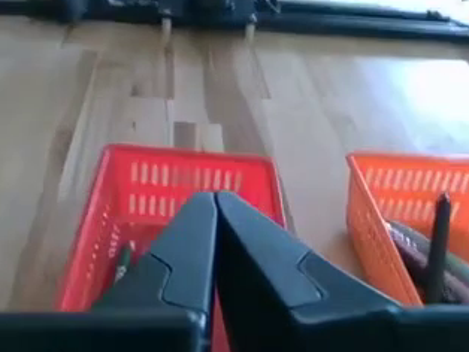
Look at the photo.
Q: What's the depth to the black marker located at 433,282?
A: 29.5 centimeters.
